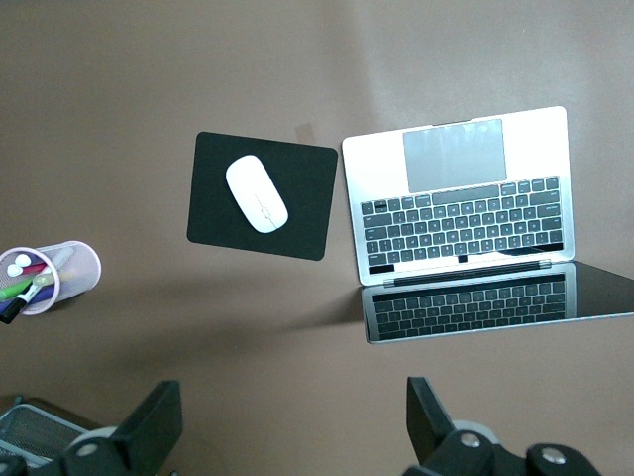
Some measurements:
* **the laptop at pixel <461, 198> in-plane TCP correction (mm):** right: 205 / up: 90
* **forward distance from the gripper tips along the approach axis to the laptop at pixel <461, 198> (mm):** 376
